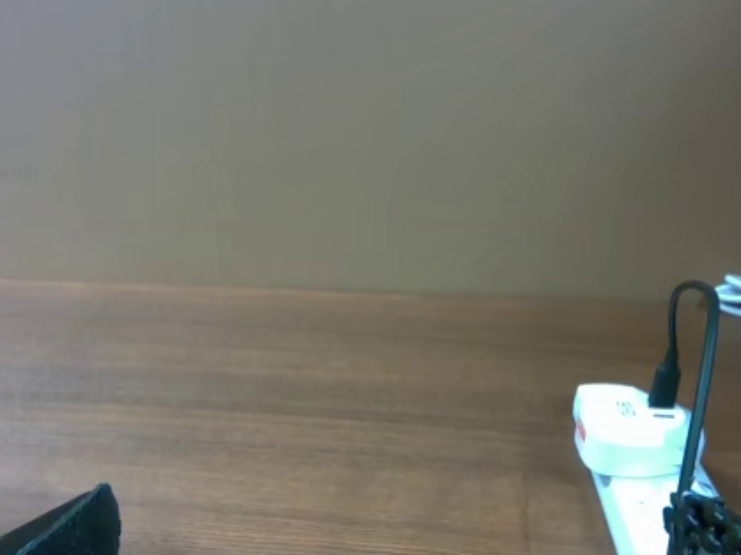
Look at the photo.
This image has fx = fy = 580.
### In this wrist-cam shot, is the black plug at (665, 399) right of the fingers? Write 1 for yes and 0 for no.
1

### Question for the scene: gripper goes 12 centimetres ahead in its facing direction — is the black plug at (665, 399) still beyond it? Write 1 for yes and 0 for no.
1

